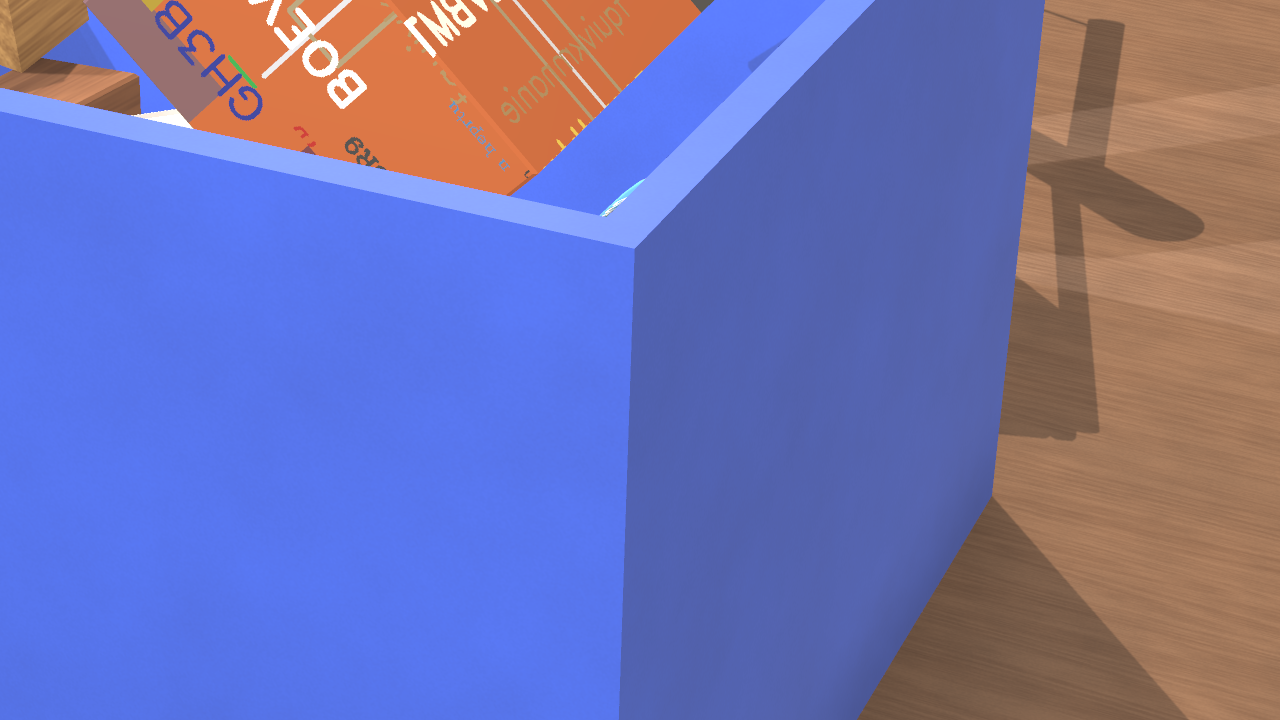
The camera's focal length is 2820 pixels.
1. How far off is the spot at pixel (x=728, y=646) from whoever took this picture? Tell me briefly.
Looks like 63.1 cm.
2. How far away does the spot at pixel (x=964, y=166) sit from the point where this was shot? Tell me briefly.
74.2 cm, roughly.
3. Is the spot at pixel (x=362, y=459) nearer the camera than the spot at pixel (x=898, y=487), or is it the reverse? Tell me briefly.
The spot at pixel (x=362, y=459) is nearer the lens.
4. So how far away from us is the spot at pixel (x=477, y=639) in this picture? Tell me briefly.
Around 57.4 cm.
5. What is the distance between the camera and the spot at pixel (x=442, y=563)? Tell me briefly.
It's about 56.9 cm away.
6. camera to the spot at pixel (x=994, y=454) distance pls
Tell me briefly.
Somewhere near 85.8 cm.
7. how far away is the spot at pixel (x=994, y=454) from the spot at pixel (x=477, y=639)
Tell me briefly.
Roughly 31.8 cm in a straight line.
